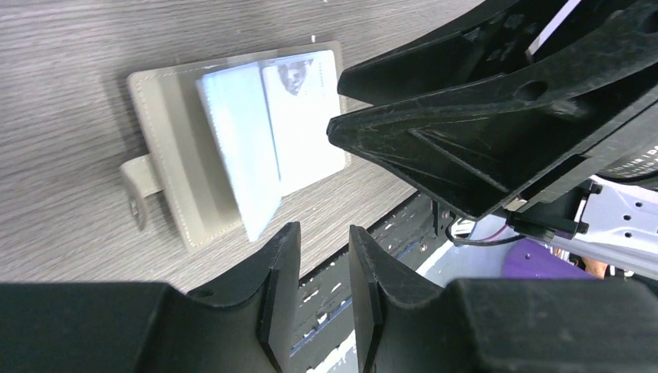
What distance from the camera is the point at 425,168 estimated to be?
158mm

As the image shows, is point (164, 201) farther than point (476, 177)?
Yes

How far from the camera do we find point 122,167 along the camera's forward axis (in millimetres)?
177

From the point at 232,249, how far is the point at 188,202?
0.185 feet

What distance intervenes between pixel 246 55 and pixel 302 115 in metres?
0.055

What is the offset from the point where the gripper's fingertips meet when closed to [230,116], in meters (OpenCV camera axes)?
(-0.050, -0.057, 0.031)

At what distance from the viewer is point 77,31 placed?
15.3cm

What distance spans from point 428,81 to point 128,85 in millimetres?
152

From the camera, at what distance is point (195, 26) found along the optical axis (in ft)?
0.616

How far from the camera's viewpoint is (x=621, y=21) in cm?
9.9

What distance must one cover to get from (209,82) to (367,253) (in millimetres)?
119

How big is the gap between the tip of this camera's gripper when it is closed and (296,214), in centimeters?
13.1

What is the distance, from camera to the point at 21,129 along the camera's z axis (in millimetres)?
148

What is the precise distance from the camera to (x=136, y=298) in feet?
0.109

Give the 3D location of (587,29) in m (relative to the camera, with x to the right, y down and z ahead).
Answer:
(0.100, -0.061, 0.127)

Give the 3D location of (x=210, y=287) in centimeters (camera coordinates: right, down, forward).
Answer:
(-2.7, 2.3, 7.6)

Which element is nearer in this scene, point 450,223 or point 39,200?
point 39,200

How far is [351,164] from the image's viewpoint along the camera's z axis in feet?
1.017

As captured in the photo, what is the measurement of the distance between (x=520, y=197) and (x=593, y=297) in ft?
0.440

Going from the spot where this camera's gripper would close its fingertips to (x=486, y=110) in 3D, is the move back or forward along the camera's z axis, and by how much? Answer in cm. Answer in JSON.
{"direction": "back", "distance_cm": 2.9}

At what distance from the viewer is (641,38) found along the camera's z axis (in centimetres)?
9.3

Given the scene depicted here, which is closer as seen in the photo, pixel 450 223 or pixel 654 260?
pixel 654 260

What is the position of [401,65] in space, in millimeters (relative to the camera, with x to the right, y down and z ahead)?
(35, -59, 161)

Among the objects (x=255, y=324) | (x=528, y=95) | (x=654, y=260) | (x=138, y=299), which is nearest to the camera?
(x=138, y=299)

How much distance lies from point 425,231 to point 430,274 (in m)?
0.084

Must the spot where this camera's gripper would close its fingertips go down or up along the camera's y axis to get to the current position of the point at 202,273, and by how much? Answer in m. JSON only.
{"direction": "down", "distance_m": 0.041}

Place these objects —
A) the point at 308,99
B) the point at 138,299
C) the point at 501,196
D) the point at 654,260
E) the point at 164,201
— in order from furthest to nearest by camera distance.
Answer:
1. the point at 654,260
2. the point at 308,99
3. the point at 164,201
4. the point at 501,196
5. the point at 138,299
